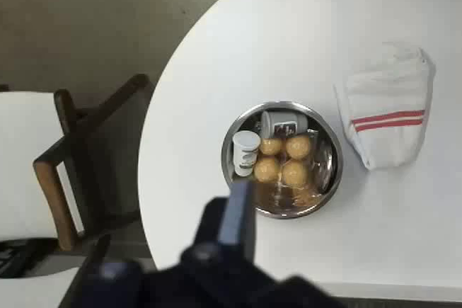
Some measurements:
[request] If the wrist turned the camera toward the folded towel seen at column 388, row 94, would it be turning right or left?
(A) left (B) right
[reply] B
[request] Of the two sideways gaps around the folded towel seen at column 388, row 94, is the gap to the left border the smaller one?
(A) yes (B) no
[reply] B
